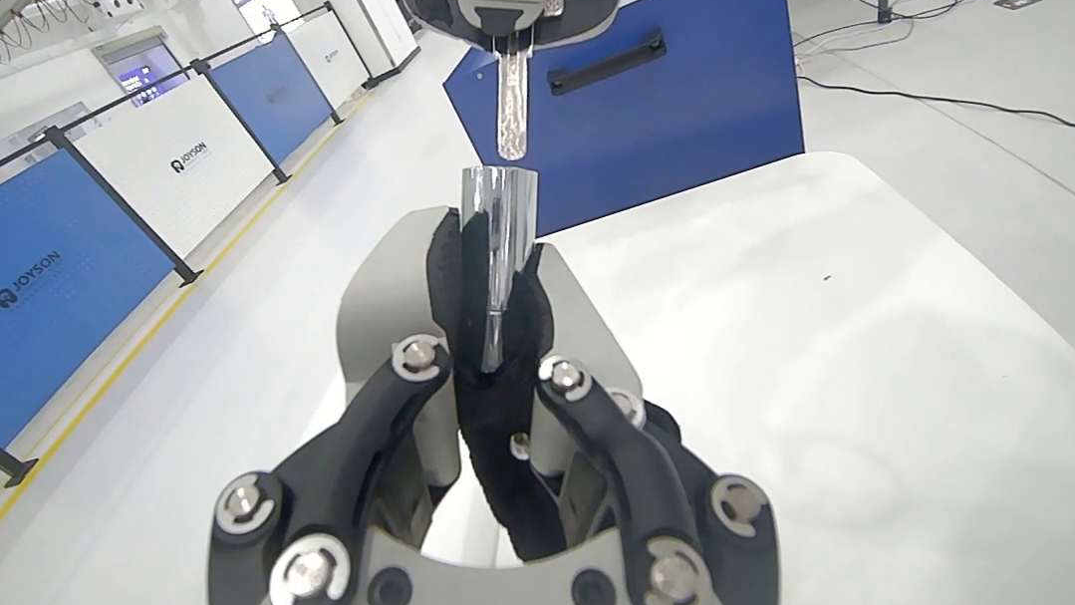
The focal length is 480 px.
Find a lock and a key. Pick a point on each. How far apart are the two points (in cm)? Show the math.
Lock: pixel (500, 242), depth ≈ 11.2 cm
Key: pixel (511, 107), depth ≈ 12.2 cm
Offset in the image plane ≈ 3.5 cm
Depth offset = 12.2 - 11.2 = 1.0 cm
Distance = sqrt(offset in the image plane^2 + depth offset^2) = sqrt(3.5^2 + 1.0^2) = 3.6 cm
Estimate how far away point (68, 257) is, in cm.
259.8
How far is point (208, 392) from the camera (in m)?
1.95
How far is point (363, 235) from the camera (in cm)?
254.0
